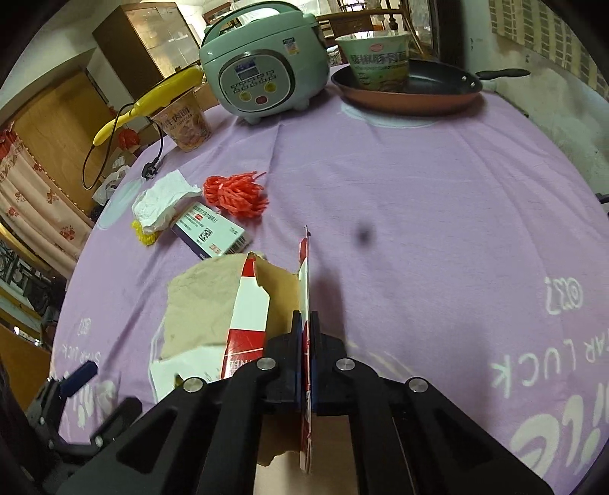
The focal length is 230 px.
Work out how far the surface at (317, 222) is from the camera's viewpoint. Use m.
0.196 m or so.
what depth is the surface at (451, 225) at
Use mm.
Estimated at 157 mm.
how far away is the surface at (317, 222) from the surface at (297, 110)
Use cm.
roughly 26.0 cm
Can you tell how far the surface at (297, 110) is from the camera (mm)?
About 335 mm.
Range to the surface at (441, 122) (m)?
Around 0.227 m.
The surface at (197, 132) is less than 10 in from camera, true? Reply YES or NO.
NO
